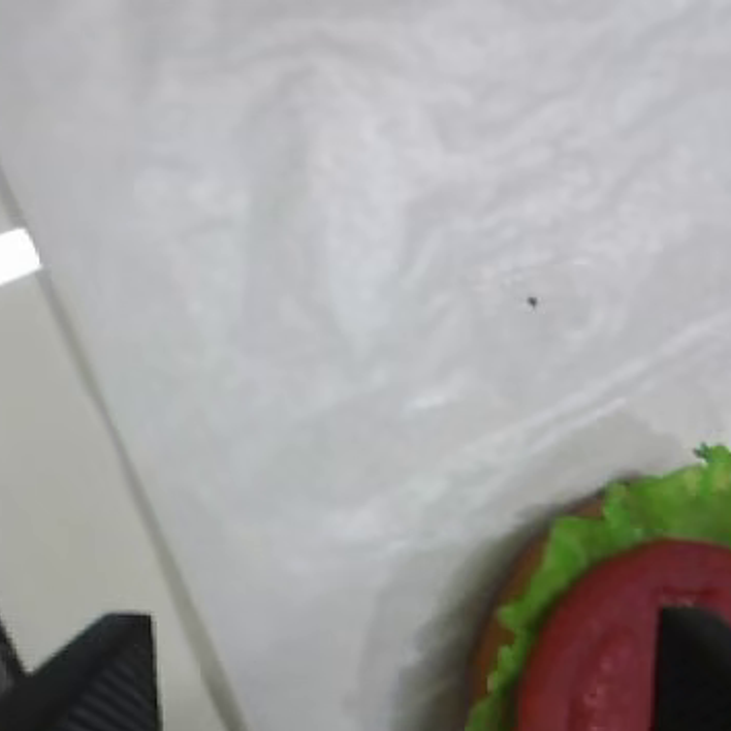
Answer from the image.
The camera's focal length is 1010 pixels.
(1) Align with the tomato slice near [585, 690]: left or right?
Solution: right
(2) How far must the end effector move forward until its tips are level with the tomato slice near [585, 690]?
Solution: 0.068 m
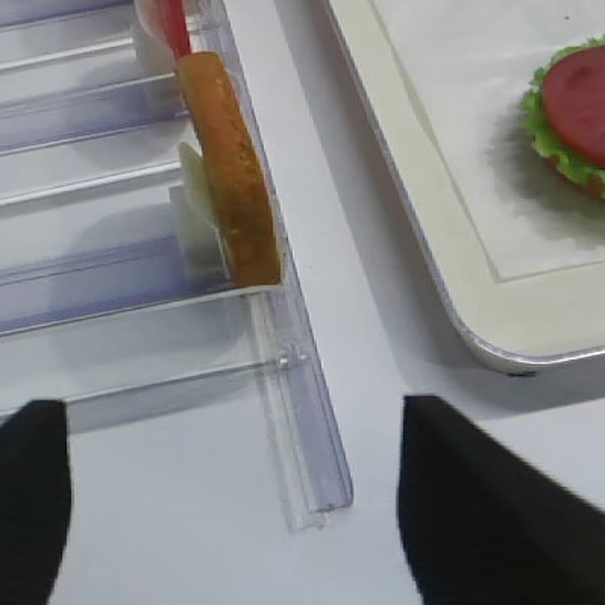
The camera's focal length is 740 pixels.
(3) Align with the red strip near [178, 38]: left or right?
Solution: left
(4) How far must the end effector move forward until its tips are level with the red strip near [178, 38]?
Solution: 0.263 m
